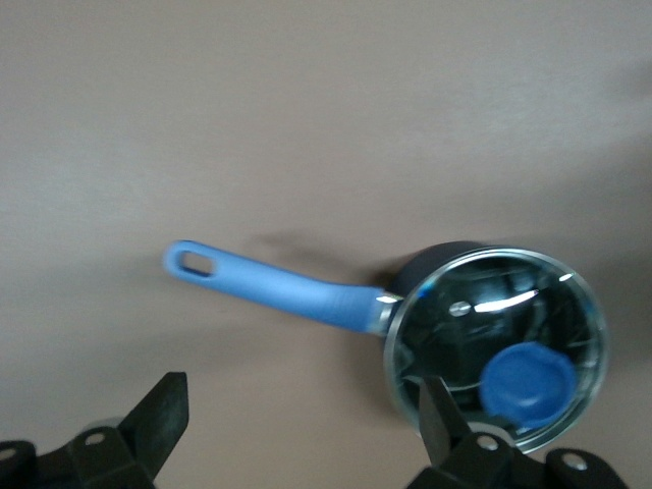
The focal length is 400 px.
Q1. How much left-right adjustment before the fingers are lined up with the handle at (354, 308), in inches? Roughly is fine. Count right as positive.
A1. 1

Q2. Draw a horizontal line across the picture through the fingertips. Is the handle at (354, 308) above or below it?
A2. above

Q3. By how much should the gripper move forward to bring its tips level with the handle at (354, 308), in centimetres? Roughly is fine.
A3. 14

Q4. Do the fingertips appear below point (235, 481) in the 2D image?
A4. no

